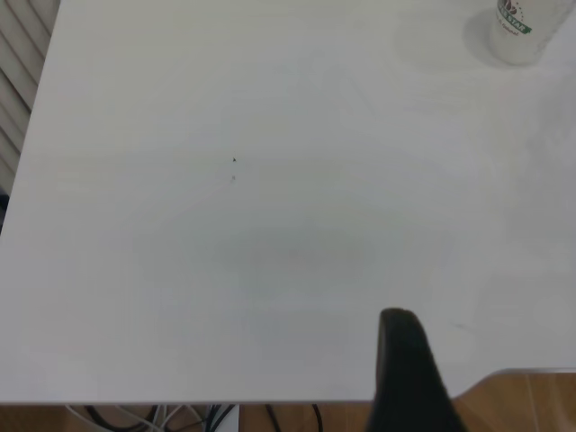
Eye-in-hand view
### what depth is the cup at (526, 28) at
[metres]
0.552 metres or so.

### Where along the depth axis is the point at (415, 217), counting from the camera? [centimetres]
About 53.4 centimetres from the camera.

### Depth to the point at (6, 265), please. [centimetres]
Somewhere near 53.4 centimetres.

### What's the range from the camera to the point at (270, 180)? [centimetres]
Looks like 55.9 centimetres.

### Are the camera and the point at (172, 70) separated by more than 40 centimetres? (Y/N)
Y.

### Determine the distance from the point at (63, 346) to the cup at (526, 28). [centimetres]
Estimated: 53.4 centimetres.

